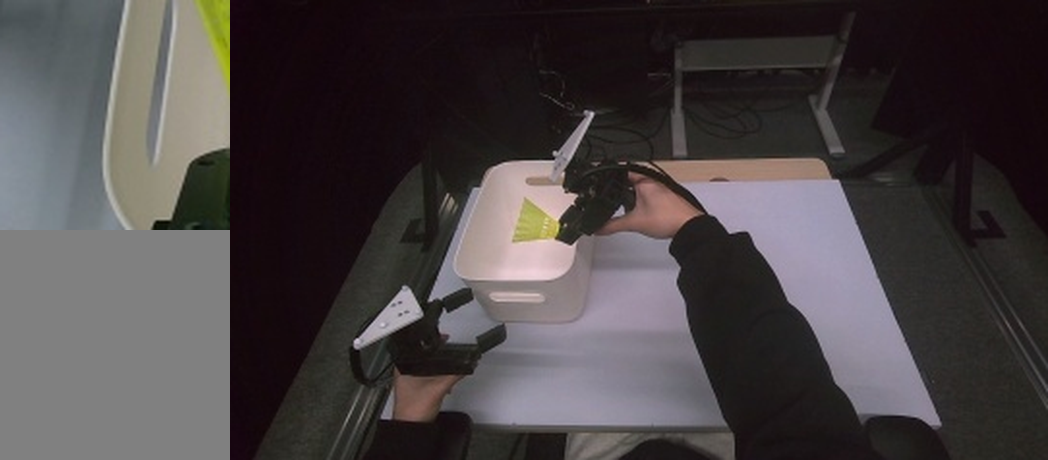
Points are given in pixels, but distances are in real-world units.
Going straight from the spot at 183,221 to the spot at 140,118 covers 4.3 inches.
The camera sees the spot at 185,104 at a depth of 9.6 inches.
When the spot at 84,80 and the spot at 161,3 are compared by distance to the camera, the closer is the spot at 161,3.
